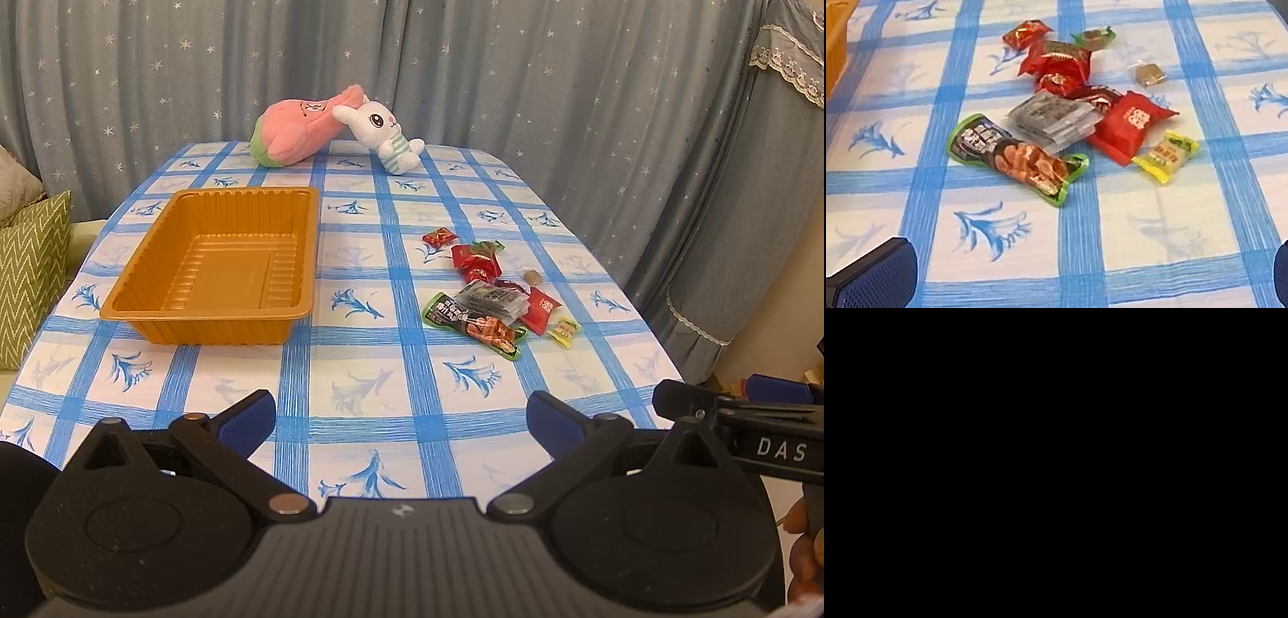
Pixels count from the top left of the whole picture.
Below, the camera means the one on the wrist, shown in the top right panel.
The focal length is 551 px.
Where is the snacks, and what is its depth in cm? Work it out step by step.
Position in the image: (1076, 111)
Opposite edges: (1039, 147), (1061, 98)
Size in the image = √((1061 − 1039)² + (147 − 98)²) = 54 px
Real size ≈ 4.2 cm
Distance from the camera = focal length × real size ÷ size in the image = 551 × 4.2 ÷ 54 = 42.9 cm
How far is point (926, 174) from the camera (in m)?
0.423
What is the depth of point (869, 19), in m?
0.641
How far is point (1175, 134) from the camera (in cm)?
42.5
